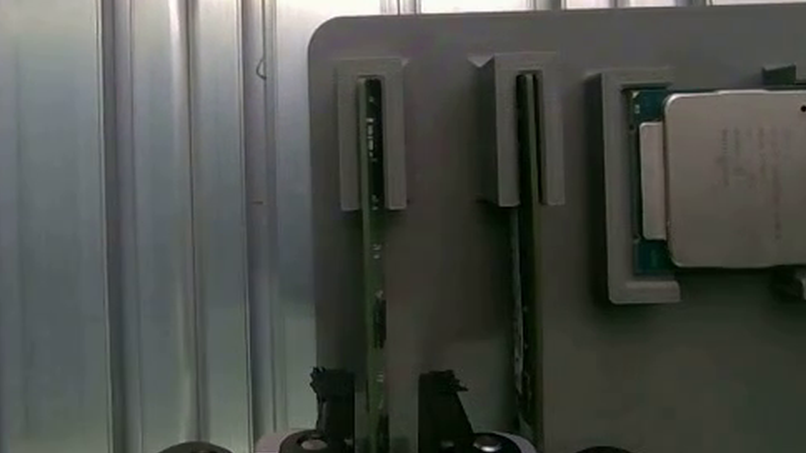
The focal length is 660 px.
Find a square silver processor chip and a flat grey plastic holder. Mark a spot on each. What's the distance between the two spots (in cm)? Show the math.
Square silver processor chip: at (743, 177), depth ≈ 15.7 cm
Flat grey plastic holder: at (606, 408), depth ≈ 17.0 cm
Difference in the image plane ≈ 6.7 cm
Depth difference = 17.0 − 15.7 = 1.3 cm
Total distance = √(difference in the image plane² + depth difference²) = √(6.7² + 1.3²) = 6.8 cm
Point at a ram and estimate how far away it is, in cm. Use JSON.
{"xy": [372, 242], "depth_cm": 15.5}
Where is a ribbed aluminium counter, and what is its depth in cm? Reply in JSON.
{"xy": [42, 159], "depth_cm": 18.4}
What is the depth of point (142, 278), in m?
0.18
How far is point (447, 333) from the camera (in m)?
0.17
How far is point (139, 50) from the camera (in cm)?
18.4
